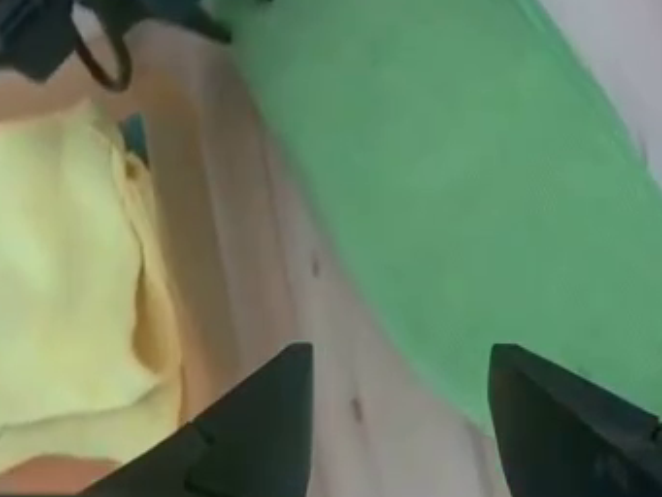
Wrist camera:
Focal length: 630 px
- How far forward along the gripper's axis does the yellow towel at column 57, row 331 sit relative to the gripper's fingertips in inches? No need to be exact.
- 7 inches
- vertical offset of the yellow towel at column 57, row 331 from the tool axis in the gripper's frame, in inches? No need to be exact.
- down 4 inches
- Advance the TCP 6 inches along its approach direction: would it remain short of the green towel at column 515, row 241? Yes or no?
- yes
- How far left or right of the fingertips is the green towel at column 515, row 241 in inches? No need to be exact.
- right 3 inches
